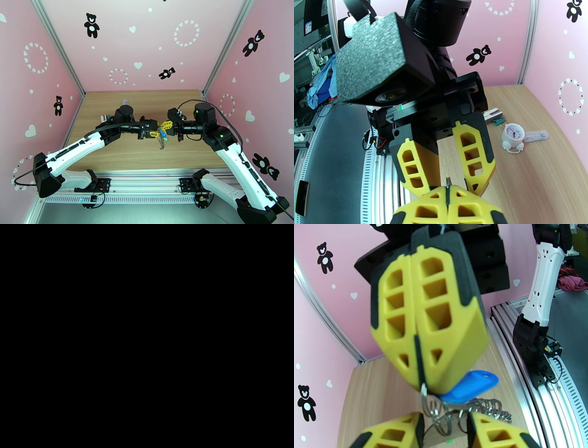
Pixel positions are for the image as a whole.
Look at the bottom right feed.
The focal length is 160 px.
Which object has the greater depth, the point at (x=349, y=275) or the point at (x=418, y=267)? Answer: My answer is the point at (x=349, y=275).
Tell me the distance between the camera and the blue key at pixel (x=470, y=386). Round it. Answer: Somewhere near 7cm.
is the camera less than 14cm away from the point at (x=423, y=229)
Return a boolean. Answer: true
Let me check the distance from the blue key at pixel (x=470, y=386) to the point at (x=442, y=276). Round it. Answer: Approximately 5cm.
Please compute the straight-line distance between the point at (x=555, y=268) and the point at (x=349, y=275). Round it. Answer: About 71cm apart.
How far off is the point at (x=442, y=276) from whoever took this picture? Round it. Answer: That's 6cm.
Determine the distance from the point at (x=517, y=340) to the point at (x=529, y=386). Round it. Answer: Somewhere around 13cm.
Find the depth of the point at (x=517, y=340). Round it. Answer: 37cm, roughly.
